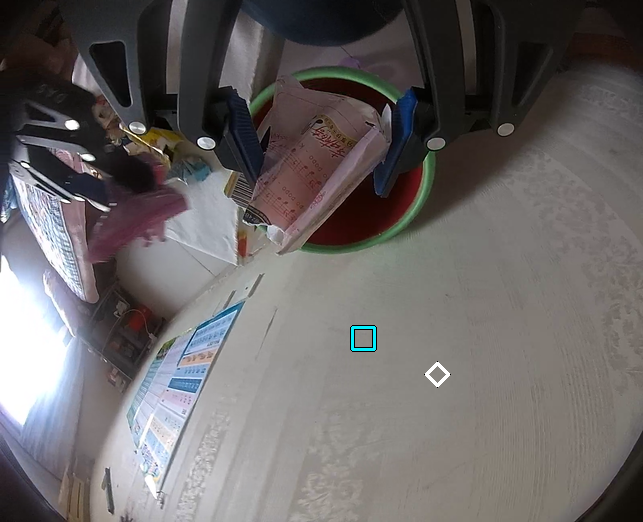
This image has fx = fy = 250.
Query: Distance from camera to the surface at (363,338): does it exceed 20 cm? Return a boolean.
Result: True
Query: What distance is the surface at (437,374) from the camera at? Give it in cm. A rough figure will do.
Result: Around 16 cm.
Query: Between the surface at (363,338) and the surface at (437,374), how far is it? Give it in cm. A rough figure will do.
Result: ~10 cm
